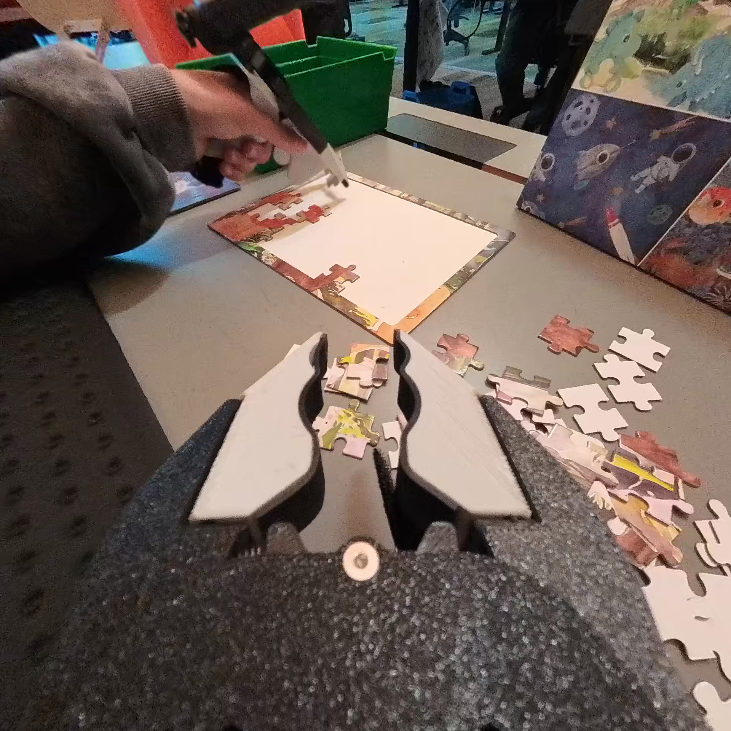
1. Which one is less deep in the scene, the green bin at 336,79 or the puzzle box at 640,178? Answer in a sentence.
The puzzle box sits closer.
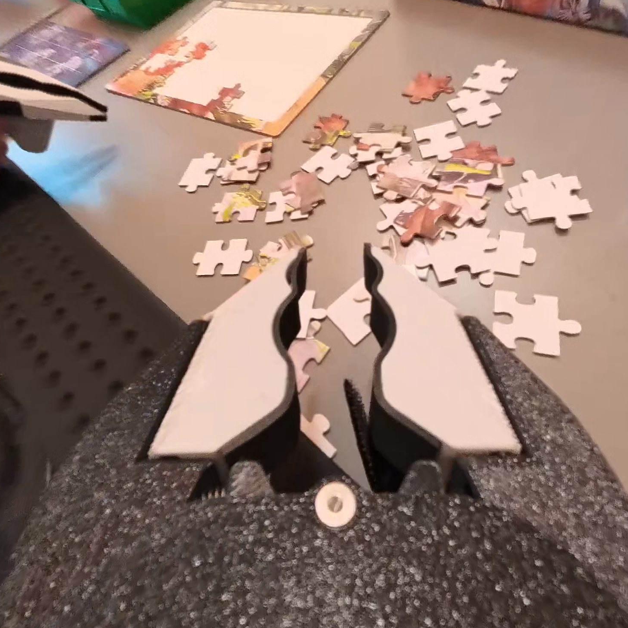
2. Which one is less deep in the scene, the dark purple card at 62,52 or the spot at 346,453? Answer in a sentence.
The spot at 346,453 sits closer.
